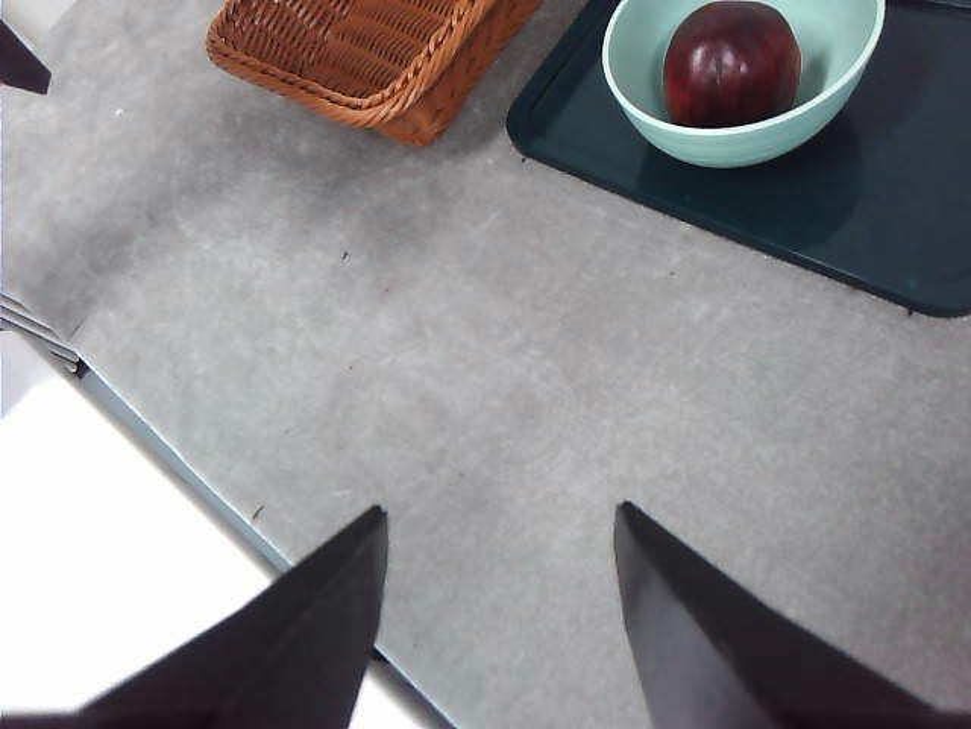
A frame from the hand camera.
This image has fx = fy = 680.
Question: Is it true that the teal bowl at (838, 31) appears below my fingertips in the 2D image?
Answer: Nope

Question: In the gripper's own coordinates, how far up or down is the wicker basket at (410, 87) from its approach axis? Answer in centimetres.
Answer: Up: 7.6 cm

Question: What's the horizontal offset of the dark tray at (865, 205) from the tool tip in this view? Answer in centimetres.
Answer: Right: 16.8 cm

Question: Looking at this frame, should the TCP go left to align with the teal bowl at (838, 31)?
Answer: Nope

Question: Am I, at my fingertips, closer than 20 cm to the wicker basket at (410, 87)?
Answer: Nope

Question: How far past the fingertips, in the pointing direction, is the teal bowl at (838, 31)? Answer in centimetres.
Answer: 24.7 cm

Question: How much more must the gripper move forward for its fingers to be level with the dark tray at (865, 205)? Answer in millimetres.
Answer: 215 mm

